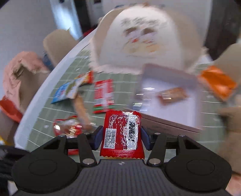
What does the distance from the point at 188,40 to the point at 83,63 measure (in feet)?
1.84

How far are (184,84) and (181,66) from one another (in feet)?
0.26

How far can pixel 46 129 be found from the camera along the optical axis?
12.31 inches

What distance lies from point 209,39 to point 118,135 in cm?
216.0

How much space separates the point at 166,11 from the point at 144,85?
457mm

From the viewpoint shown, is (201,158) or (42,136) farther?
(42,136)

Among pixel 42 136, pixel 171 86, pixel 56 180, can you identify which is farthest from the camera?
pixel 171 86

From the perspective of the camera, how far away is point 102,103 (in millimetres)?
355

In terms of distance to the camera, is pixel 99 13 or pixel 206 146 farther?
pixel 99 13

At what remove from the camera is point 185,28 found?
1.474ft

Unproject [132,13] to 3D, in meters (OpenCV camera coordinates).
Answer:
(0.040, -0.378, 0.372)

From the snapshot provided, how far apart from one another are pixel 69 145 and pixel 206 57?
0.78 m

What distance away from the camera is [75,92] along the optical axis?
0.33 metres

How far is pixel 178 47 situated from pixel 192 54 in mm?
216

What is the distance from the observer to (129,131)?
0.12 metres

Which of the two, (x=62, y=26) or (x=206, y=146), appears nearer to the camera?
(x=206, y=146)

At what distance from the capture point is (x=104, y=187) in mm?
38

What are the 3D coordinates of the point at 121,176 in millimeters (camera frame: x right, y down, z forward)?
(-1, 36, 46)

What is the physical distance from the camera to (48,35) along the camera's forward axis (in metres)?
0.75

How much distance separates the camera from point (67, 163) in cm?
5.0

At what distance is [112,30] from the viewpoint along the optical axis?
398mm

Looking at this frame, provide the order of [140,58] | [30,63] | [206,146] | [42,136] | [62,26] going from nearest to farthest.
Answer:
[206,146], [42,136], [140,58], [30,63], [62,26]

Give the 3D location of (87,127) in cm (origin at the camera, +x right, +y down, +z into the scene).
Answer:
(-9.6, 7.0, 29.0)
